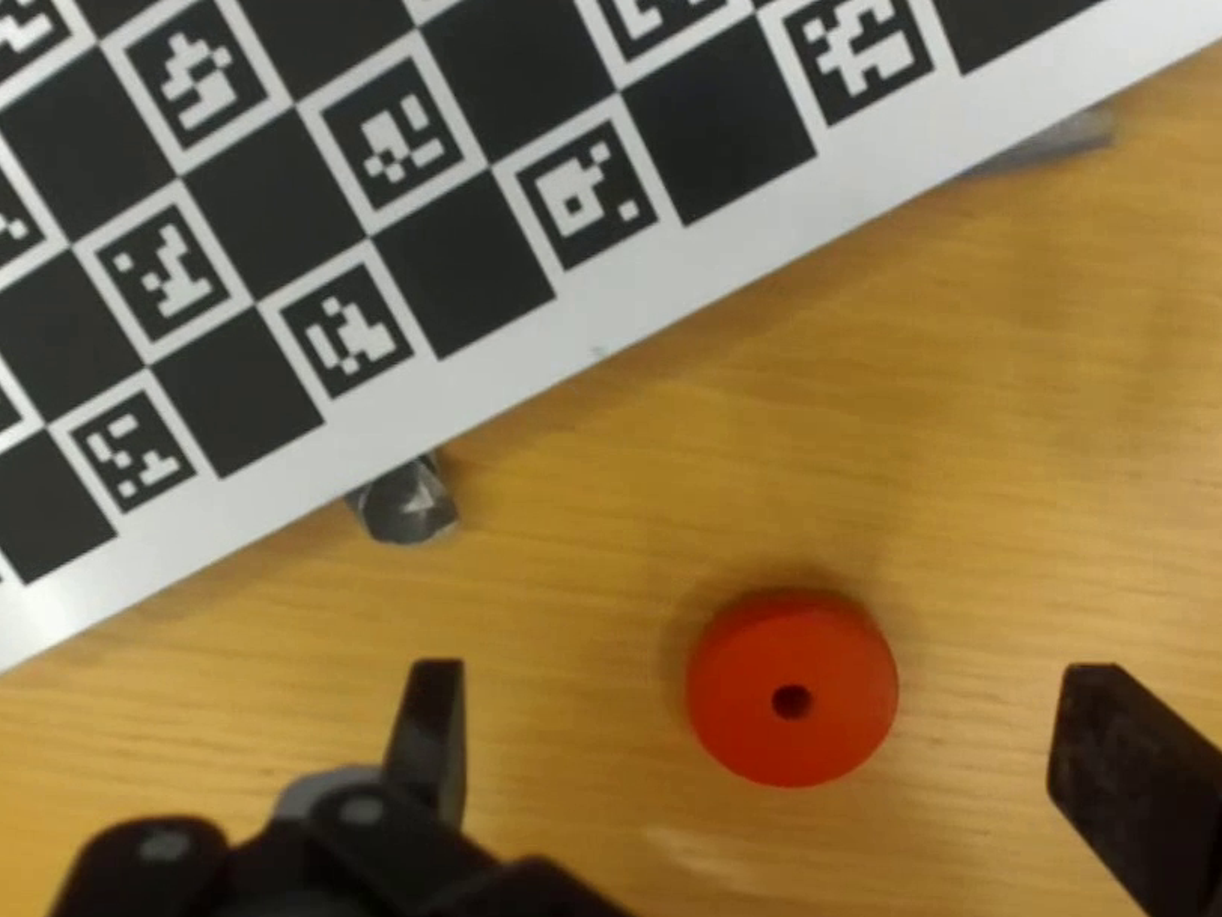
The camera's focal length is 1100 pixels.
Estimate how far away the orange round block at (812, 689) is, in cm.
18.8
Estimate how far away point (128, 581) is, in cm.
17.9
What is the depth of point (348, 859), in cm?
10.7
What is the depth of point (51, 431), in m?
0.17
